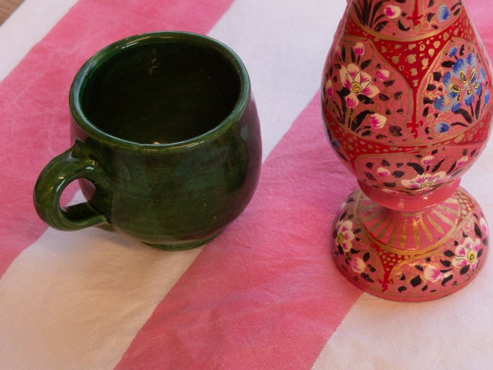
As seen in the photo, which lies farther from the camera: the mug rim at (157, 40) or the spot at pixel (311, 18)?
the spot at pixel (311, 18)
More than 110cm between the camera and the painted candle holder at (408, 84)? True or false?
false
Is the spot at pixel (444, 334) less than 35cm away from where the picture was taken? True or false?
false
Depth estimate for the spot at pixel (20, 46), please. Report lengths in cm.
about 89.7cm
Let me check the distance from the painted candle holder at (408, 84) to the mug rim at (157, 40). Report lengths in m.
about 0.152m
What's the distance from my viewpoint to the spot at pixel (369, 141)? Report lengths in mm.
about 689mm
